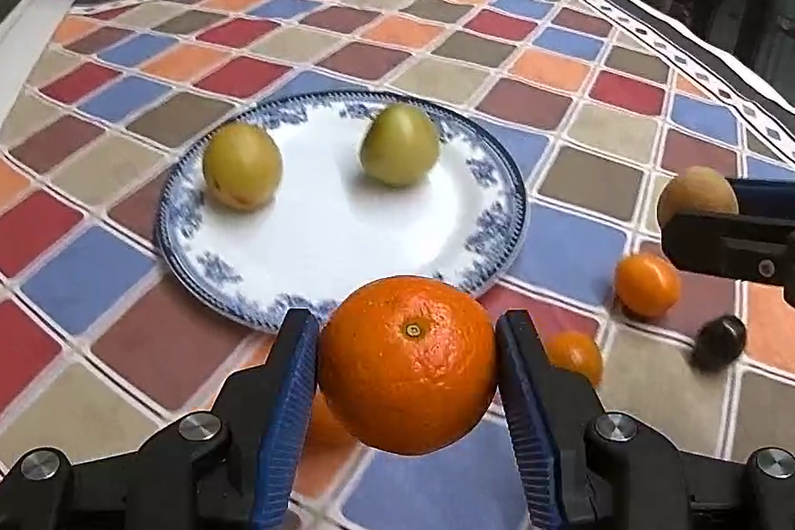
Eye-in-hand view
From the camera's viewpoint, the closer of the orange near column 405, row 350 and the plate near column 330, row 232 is the orange.
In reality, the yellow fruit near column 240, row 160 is two inches wide.
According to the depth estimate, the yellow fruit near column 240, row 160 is twelve inches from the camera.
